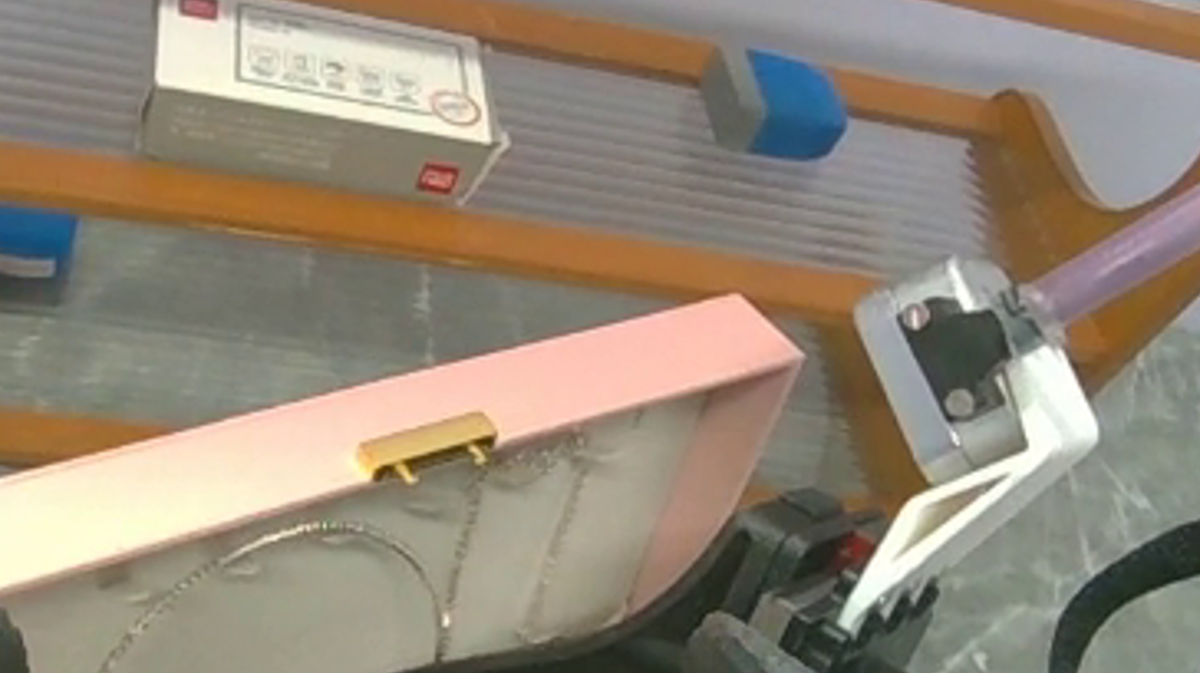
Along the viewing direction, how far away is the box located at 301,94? Depth: 45.7 cm.
